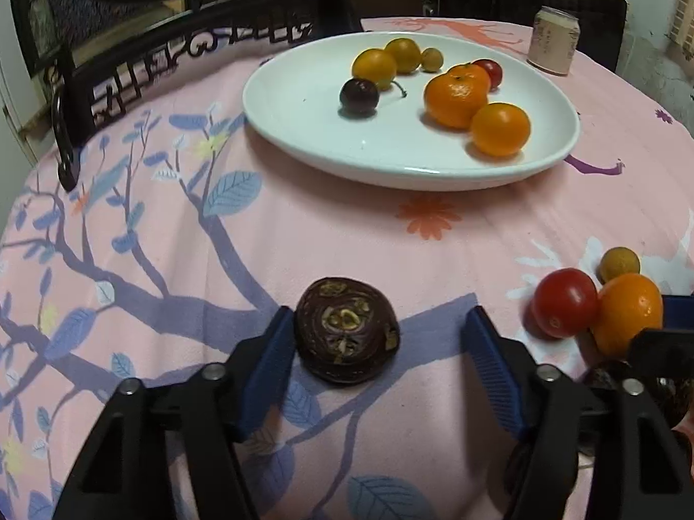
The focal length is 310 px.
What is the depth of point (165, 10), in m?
0.64
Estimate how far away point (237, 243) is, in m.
0.14
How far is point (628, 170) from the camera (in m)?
0.20
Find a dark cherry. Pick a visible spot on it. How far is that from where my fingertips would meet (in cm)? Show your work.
Where the fingertips would meet: pixel (379, 311), depth ~ 13.1 cm
Dark cherry: pixel (358, 96), depth ~ 20.2 cm
Ahead = object depth - fingertip depth = 20.2 - 13.1 = 7.1 cm
Right of the fingertips ~ -1.4 cm
Down from the fingertips ~ -12.7 cm
Total distance = sqrt(ahead**2 + right**2 + down**2) = sqrt(7.1**2 + (-1.4)**2 + (-12.7)**2) = 14.6 cm
